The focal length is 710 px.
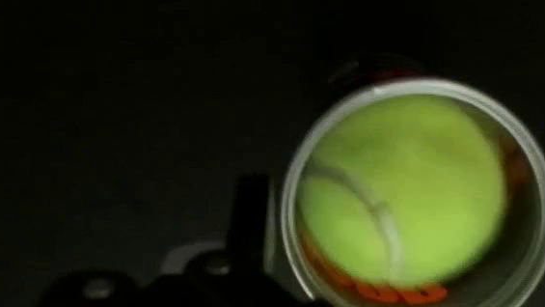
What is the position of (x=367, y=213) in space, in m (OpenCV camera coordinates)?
(0.027, 0.017, 0.200)

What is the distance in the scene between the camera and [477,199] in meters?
0.200

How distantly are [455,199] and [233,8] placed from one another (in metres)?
0.239

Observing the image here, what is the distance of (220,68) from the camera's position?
1.353 ft

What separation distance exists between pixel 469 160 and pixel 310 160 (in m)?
0.045

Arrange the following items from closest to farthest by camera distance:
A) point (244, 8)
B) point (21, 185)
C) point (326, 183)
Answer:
point (326, 183)
point (244, 8)
point (21, 185)

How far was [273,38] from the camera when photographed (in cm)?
40.6

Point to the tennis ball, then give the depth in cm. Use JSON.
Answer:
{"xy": [409, 184], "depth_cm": 19.9}

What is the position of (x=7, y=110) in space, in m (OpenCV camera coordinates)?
(-0.156, -0.025, 0.428)

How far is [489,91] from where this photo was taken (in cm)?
40.0

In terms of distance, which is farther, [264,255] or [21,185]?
[21,185]

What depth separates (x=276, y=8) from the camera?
403 millimetres

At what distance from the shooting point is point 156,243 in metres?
0.434

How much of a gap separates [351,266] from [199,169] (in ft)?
0.764

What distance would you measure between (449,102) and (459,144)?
0.040 feet

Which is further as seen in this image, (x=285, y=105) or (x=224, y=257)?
(x=285, y=105)

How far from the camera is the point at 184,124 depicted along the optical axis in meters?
0.420

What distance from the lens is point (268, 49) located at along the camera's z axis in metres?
0.408
